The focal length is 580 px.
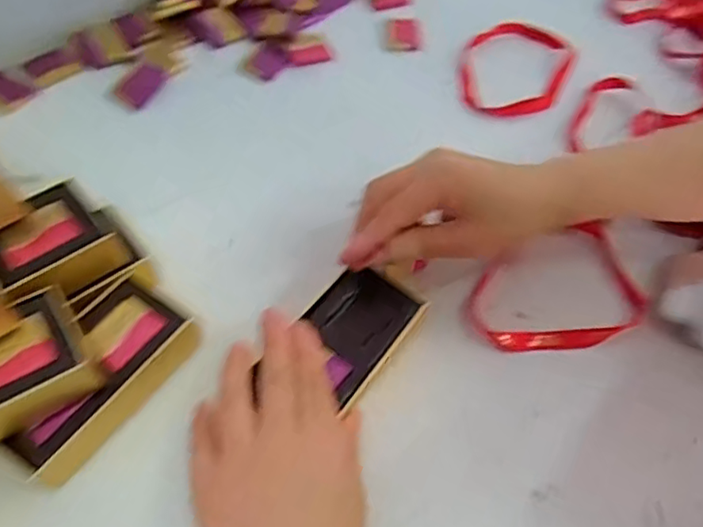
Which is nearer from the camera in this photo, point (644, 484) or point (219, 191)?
point (644, 484)

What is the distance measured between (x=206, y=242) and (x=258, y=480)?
0.189 meters

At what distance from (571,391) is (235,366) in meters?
0.202

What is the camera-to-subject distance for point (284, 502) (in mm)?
272

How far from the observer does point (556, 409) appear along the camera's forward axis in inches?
13.51

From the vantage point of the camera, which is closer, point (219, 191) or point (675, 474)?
point (675, 474)

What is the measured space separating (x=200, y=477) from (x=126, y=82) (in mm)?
347

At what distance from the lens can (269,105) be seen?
0.496m

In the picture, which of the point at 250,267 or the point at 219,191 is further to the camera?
the point at 219,191

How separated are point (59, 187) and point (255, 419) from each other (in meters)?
0.186

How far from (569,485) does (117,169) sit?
1.236 feet

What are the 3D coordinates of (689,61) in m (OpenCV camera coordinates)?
(0.303, -0.181, 0.517)

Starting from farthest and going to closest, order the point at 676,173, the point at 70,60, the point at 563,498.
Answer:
the point at 70,60, the point at 676,173, the point at 563,498

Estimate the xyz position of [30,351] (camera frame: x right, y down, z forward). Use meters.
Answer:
(-0.161, 0.044, 0.294)

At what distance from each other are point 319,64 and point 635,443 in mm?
384

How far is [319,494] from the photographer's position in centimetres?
27.6

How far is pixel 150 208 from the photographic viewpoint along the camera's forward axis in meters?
0.431

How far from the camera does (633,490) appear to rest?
32.1 centimetres

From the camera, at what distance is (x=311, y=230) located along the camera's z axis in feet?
1.367

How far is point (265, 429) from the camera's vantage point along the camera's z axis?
11.38 inches

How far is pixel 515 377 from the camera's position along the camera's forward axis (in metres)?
0.355

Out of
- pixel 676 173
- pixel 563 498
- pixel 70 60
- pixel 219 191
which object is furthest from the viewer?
pixel 70 60

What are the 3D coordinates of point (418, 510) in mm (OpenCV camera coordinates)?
(37, 137, 314)
